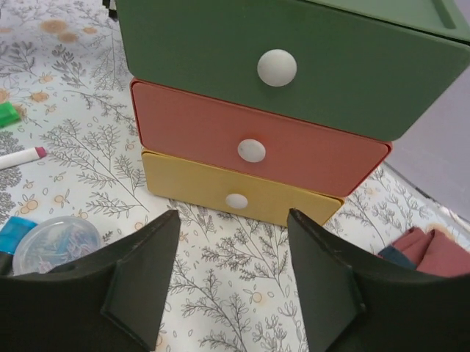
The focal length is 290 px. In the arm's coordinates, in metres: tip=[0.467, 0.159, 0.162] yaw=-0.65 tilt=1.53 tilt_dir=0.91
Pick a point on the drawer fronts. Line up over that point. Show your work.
Drawer fronts: at (248, 189)
Spot straight below the gripper: (207, 296)
Offset right in the picture ≈ 0.028 m
Offset up in the picture ≈ 0.079 m
Picture right, in the arm's axes = (cos(yaw), sin(yaw)) = (cos(-0.65), sin(-0.65)) = (0.796, -0.605)
Picture up, in the arm's axes = (-sin(yaw), cos(yaw)) = (0.605, 0.796)
Move = offset right · picture right + offset up · picture up = 0.028 · (0.796, -0.605) + 0.079 · (0.605, 0.796) = (0.070, 0.046) m
New position = tip + move = (0.467, 0.159) + (0.070, 0.046) = (0.537, 0.205) m
Length of the move = √(0.070² + 0.046²) = 0.084 m
Already lined up (within 0.02 m)? 0.084 ≥ 0.02, so no
